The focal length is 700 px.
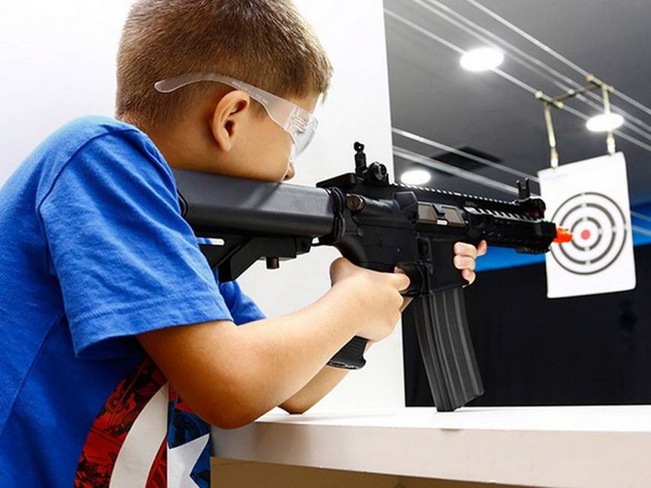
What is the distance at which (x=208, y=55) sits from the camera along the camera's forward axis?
542 mm

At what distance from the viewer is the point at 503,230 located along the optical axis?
0.82 metres

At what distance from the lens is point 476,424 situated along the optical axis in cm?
42

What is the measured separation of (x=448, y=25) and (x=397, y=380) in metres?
1.42

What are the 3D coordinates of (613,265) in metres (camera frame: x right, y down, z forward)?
(0.89, 0.07, 2.18)

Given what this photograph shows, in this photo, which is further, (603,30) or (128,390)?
(603,30)

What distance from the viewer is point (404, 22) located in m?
2.08

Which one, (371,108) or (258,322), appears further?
(371,108)

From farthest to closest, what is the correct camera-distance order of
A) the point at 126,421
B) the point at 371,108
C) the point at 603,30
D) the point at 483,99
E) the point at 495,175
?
1. the point at 495,175
2. the point at 483,99
3. the point at 603,30
4. the point at 371,108
5. the point at 126,421

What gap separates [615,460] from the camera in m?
0.34

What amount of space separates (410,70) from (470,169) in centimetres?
109

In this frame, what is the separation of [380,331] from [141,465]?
22 cm

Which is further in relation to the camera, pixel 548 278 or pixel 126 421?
pixel 548 278

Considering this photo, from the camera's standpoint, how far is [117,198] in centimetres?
42

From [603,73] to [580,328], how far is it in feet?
7.32

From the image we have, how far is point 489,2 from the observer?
6.56 feet

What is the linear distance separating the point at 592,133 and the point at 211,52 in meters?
2.77

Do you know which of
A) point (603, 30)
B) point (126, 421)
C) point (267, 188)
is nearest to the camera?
point (126, 421)

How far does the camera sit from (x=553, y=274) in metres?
2.32

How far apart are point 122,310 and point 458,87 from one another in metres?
2.29

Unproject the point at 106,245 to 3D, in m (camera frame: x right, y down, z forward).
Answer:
(-0.13, 0.00, 0.40)

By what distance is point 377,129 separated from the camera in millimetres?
1040

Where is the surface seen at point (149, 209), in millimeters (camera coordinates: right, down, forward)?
(-108, -21, 425)
